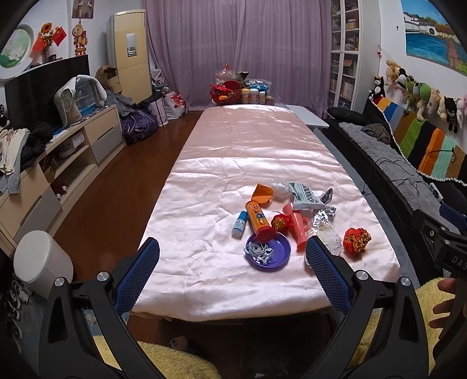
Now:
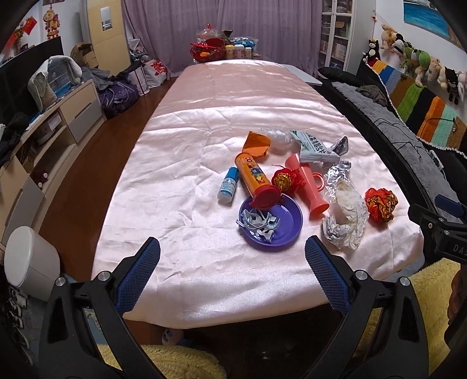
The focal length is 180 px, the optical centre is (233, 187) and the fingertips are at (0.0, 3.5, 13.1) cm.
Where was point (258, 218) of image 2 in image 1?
[259, 248]
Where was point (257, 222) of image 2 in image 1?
[258, 250]
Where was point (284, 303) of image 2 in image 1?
[273, 307]
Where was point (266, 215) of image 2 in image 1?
[264, 246]
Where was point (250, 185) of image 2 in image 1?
[255, 225]
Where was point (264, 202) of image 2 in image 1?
[264, 238]
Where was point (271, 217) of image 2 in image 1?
[268, 248]
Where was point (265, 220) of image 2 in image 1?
[263, 250]
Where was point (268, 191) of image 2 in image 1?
[267, 230]
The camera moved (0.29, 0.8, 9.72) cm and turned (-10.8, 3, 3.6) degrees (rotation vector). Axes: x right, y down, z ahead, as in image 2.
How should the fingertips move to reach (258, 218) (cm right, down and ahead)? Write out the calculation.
In image 1: (259, 248)
Lens distortion: small
With the camera's turn undone = (259, 248) rotated by (10.8, -3, -3.6) degrees = (251, 210)
Shift in y = 210 − 218 = -8 px, too small to triangulate
Depth ≈ 20.9 cm
Right of the camera = (x − centre x) × depth / focal length = (258 − 233) × 20.9 / 180 = 2.9 cm
Down from the camera = (y − centre y) × depth / focal length = (218 − 187) × 20.9 / 180 = 3.6 cm
Offset = (right, down, depth) − fingertips = (2.9, 3.6, 20.9) − (0.0, 3.5, 13.1) = (2.9, 0.1, 7.8) cm
Between the fingers? no
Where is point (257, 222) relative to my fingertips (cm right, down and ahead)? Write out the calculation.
In image 1: (258, 250)
Lens distortion: too large to triangulate
Depth ≈ 20.7 cm
Right of the camera = (x − centre x) × depth / focal length = (257 − 233) × 20.7 / 180 = 2.8 cm
Down from the camera = (y − centre y) × depth / focal length = (222 − 187) × 20.7 / 180 = 4.0 cm
Offset = (right, down, depth) − fingertips = (2.8, 4.0, 20.7) − (0.0, 3.5, 13.1) = (2.8, 0.5, 7.6) cm
Between the fingers? no
